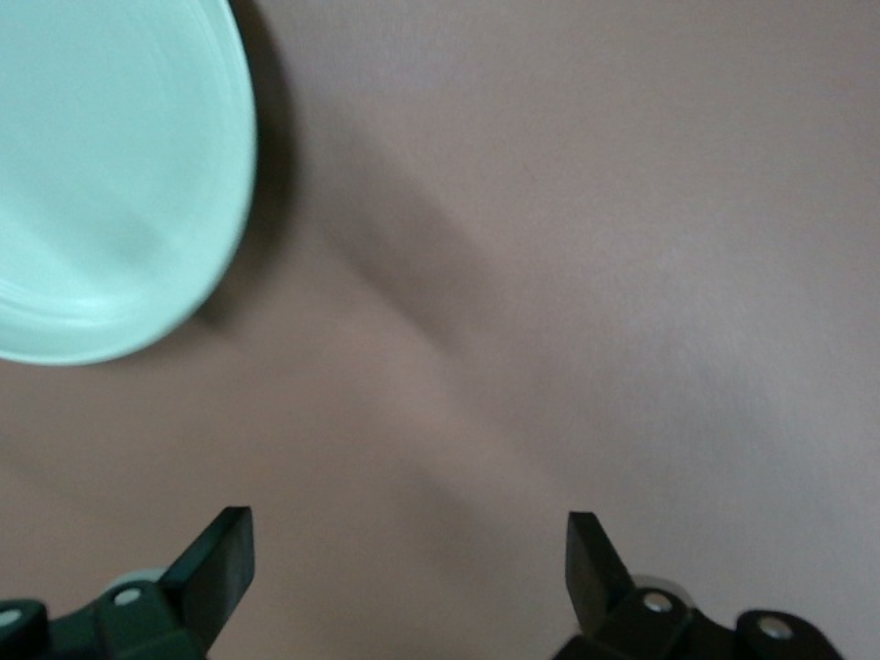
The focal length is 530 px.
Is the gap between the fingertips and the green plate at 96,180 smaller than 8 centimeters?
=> no
